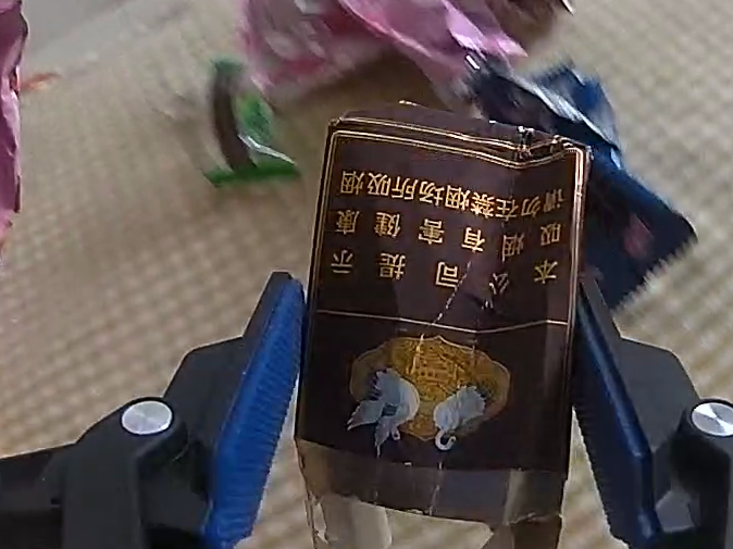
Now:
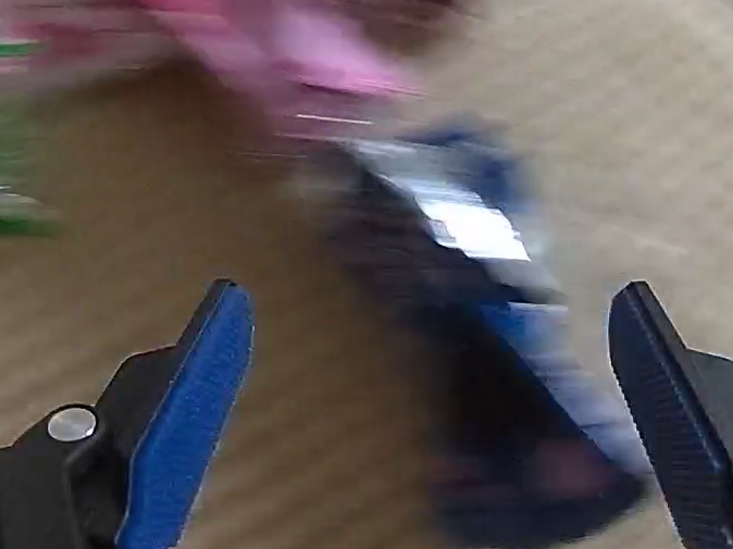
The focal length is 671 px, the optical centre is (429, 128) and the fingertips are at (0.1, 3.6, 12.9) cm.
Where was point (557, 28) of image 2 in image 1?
[632, 10]
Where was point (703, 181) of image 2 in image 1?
out of view
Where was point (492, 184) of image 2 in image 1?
[586, 102]
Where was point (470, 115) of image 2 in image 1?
[575, 66]
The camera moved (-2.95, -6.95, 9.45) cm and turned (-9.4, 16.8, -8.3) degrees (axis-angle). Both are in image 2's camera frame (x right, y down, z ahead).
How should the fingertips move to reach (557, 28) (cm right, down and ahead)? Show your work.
In image 1: (632, 10)
Lens distortion: small
Corrected for the turn = (632, 10) rotated by (9.4, -16.8, 8.3) degrees = (456, -83)
Disparity in y = -83 - 28 = -111 px
Pixels from centre = -83 - 128 = -211 px
Depth = (focal length · move down - pixels from centre · move ahead) / disparity = (671 · (-6.95) - (-211) · 9.45) / (-111) = (-4663.45 - (-1993.95)) / (-111) = -2669.5 / (-111) = 24.0 cm
Right of the camera = (x - centre x) · depth / focal length = (557 - 429) · 24.0 / 671 = 4.6 cm
Down from the camera = (y - centre y) · depth / focal length = (28 - 128) · 24.0 / 671 = -3.6 cm
From the fingertips = (right, down, depth) - fingertips = (4.6, -3.6, 24.0) - (0.1, 3.6, 12.9) = (4.5, -7.2, 11.1) cm
Between the fingers? no
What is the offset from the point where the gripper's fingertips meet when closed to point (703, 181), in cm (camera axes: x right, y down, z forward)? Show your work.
In image 1: out of view, so can't triangulate
Estimated depth ≈ 21.3 cm
Right of the camera ≈ 9.2 cm
Down from the camera ≈ 1.8 cm
From the fingertips = (right, down, depth) - fingertips = (9.2, 1.8, 21.3) - (0.1, 3.6, 12.9) = (9.1, -1.8, 8.4) cm
Between the fingers? no
